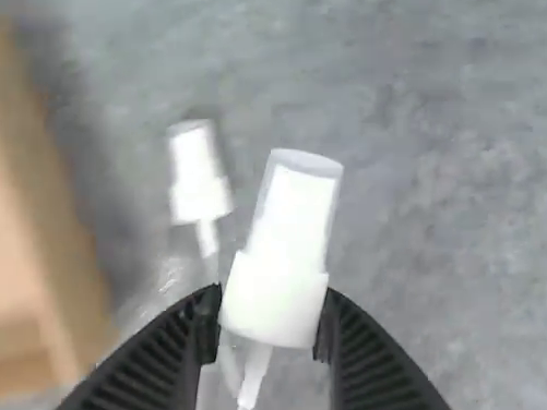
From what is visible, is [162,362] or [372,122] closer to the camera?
[162,362]

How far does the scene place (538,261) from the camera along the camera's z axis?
225 mm

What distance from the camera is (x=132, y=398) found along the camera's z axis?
0.091 meters

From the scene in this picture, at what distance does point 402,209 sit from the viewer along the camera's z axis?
224mm

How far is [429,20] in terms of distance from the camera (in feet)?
0.706

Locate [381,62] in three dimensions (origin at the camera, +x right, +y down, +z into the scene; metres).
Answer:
(0.047, -0.062, 0.217)

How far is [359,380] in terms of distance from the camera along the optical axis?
0.319 ft

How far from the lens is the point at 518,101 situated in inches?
8.59

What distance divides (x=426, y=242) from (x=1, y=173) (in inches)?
6.99

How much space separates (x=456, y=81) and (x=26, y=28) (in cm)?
18.9

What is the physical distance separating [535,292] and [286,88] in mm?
148

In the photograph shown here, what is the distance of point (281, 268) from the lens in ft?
0.410

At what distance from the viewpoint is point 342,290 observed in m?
0.229

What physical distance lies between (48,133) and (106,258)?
2.44 inches

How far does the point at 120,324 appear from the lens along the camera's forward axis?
23.3 centimetres

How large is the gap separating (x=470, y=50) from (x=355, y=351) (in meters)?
0.162

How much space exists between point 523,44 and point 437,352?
144 mm

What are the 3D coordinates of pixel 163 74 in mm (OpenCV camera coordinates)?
(-49, -57, 221)

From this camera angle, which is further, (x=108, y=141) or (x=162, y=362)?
(x=108, y=141)

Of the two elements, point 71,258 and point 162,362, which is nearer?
point 162,362

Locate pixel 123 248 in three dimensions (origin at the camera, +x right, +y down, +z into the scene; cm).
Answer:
(-7.0, 2.0, 23.0)
